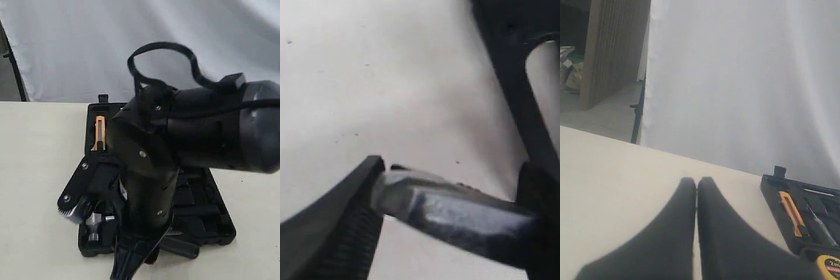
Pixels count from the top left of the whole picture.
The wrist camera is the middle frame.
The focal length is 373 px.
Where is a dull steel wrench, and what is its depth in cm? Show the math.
Location: (443, 211)
Endpoints: (373, 185), (537, 244)
Span in the image = sqrt((537 - 373)^2 + (244 - 185)^2) = 174 px
Physical span: about 4.3 cm
Depth = focal length * physical span / span in the image = 373 * 4.3 / 174 = 9.2 cm
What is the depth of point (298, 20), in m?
0.194
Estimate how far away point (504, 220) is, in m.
0.089
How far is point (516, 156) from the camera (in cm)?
22.7
